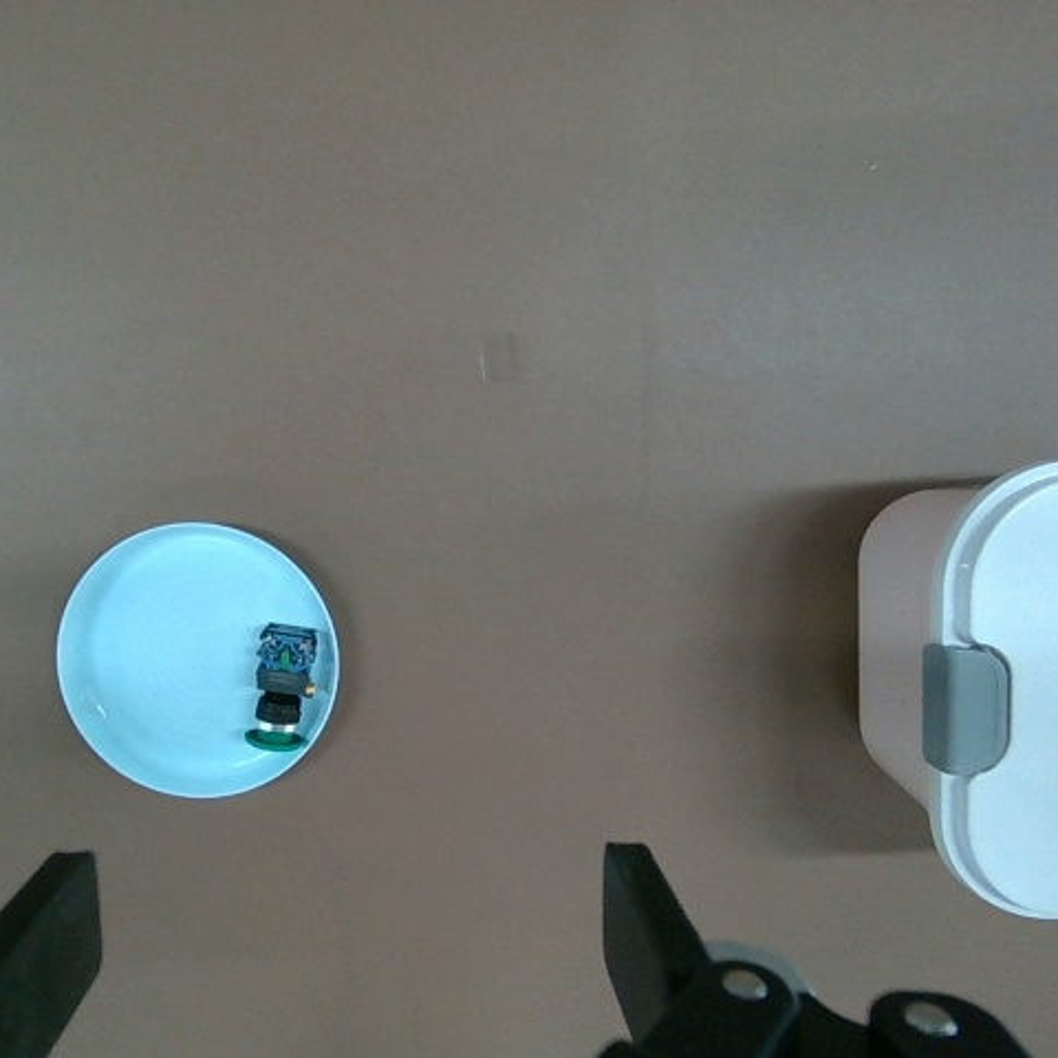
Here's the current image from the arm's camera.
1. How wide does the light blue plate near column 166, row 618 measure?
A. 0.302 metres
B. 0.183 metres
B
